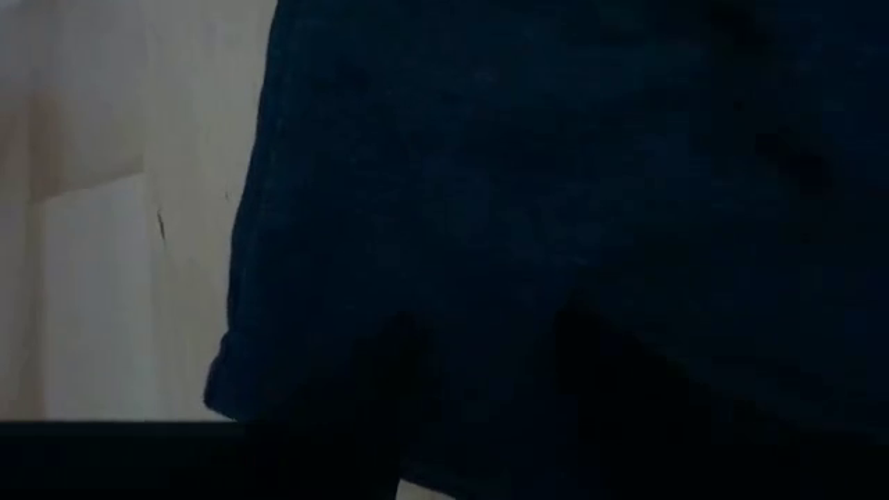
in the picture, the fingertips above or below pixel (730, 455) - above
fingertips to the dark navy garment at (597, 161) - 28 mm to the right, then 38 mm up, then 16 mm forward
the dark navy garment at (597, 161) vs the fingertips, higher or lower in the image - higher
